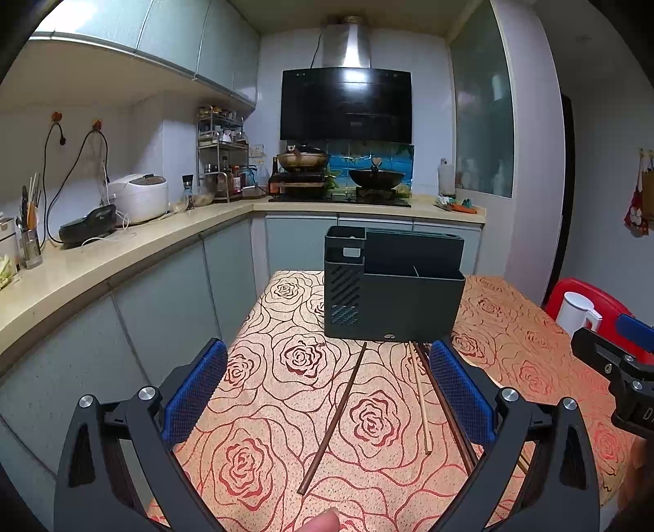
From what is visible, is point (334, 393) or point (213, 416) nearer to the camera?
point (213, 416)

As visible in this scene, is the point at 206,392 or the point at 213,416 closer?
the point at 206,392

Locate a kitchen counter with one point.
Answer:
(102,262)

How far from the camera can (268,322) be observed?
1.411 feet

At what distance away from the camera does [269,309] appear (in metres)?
0.473

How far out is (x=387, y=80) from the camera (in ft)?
4.017

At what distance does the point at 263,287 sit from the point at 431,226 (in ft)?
3.089

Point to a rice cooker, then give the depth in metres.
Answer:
(139, 197), 0.770 metres

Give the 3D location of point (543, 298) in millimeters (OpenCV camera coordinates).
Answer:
(1068, 130, 897)

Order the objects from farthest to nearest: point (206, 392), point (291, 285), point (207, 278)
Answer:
point (207, 278) → point (291, 285) → point (206, 392)

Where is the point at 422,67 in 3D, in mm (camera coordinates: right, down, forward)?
(672, -1437, 1241)

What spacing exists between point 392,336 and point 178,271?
653 millimetres

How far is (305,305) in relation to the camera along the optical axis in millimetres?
489

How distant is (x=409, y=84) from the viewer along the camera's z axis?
1216 millimetres

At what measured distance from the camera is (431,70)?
124.0 cm

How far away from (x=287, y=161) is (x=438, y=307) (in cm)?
121.4

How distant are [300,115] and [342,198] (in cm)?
65.0

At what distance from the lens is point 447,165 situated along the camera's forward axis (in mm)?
1406

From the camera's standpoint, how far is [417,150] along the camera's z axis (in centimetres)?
148.6
